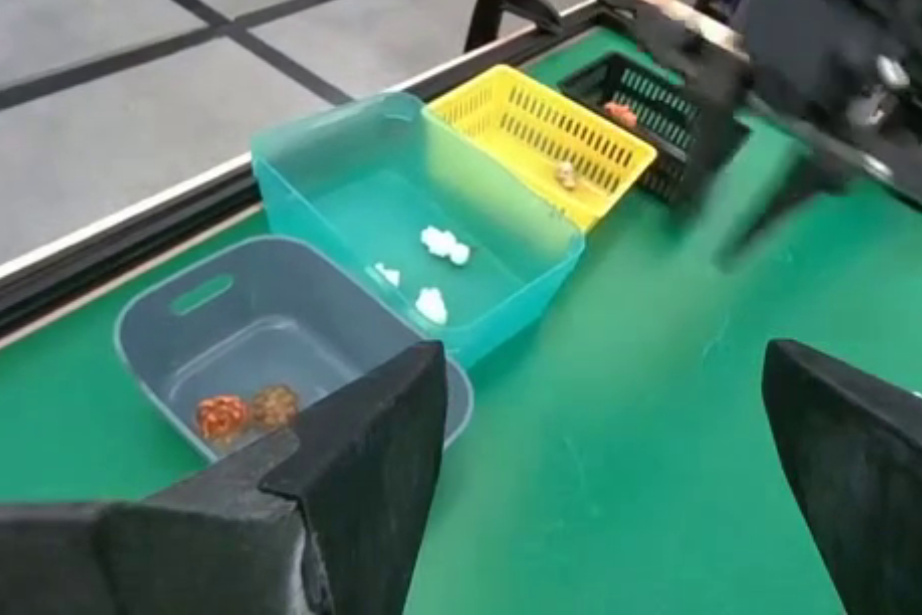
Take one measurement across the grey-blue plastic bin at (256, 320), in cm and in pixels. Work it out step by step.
Real span ~ 11.4 cm
Edges: (149, 395), (347, 277)
Span in pixels = sqrt((347 - 149)**2 + (395 - 277)**2) = 230 px
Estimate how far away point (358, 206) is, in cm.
47.0
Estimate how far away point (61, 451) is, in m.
0.304
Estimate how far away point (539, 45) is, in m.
0.705
